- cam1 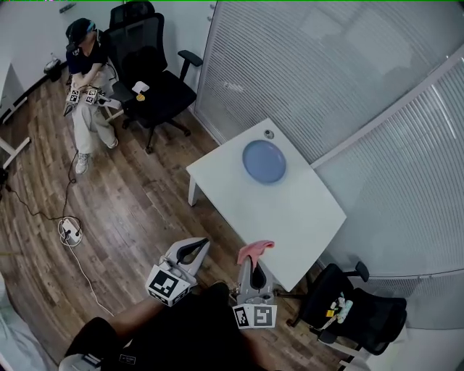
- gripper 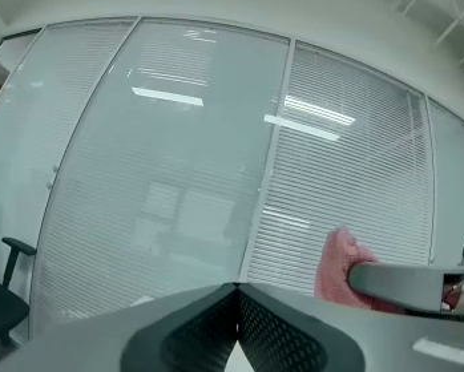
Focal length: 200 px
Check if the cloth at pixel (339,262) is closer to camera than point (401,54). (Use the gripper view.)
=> yes
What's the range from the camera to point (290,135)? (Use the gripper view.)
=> around 102.2 cm
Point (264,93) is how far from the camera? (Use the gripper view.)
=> around 106.8 cm
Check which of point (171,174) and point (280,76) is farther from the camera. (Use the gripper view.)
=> point (280,76)
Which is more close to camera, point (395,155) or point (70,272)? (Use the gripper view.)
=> point (70,272)
